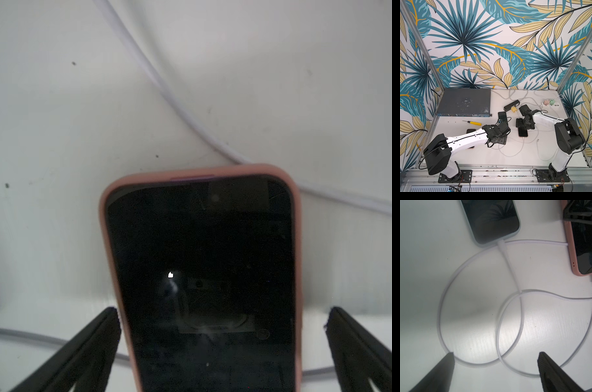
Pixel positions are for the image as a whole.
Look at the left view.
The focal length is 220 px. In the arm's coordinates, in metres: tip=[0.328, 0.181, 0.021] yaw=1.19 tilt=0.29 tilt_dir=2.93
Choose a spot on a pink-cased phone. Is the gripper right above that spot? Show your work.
Pink-cased phone: pixel (202, 265)
Where the gripper would land: (223, 318)
Error right in the picture ≈ -0.008 m
Error up in the picture ≈ 0.026 m
Picture right, in the arm's axes = (cos(yaw), sin(yaw)) = (cos(1.19), sin(1.19)) = (0.372, 0.928)
Picture up, in the arm's axes = (-sin(yaw), cos(yaw)) = (-0.928, 0.372)
Move = error right * picture right + error up * picture up = -0.008 * (0.372, 0.928) + 0.026 * (-0.928, 0.372) = (-0.027, 0.002) m
New position = tip + move = (0.328, 0.181) + (-0.027, 0.002) = (0.301, 0.183) m
Length of the move = sqrt((-0.027)^2 + 0.002^2) = 0.027 m
Lined up (within 0.02 m)? 0.027 >= 0.02, so no
